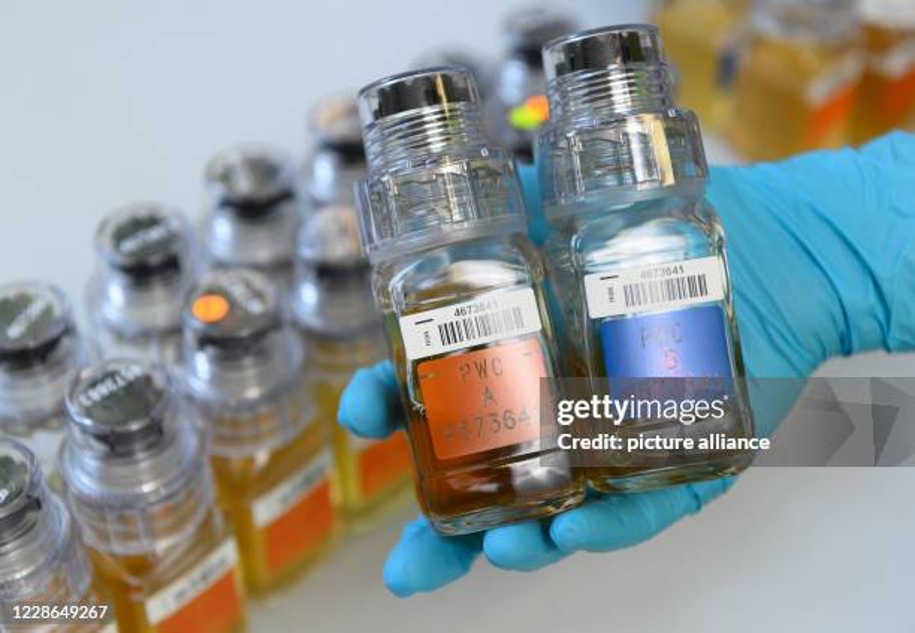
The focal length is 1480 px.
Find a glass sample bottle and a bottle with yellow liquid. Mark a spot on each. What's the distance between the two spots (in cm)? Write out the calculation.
Glass sample bottle: pixel (637, 250), depth ~ 48.4 cm
Bottle with yellow liquid: pixel (462, 306), depth ~ 46.9 cm
Difference in the image plane ~ 6.0 cm
Depth difference = 48.4 - 46.9 = 1.5 cm
Total distance = sqrt(difference in the image plane**2 + depth difference**2) = sqrt(6.0**2 + 1.5**2) = 6.2 cm
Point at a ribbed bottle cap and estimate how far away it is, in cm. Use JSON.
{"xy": [416, 92], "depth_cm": 47.8}
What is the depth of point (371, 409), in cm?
54.9
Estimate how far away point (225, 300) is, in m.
0.576
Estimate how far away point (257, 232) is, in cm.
66.9
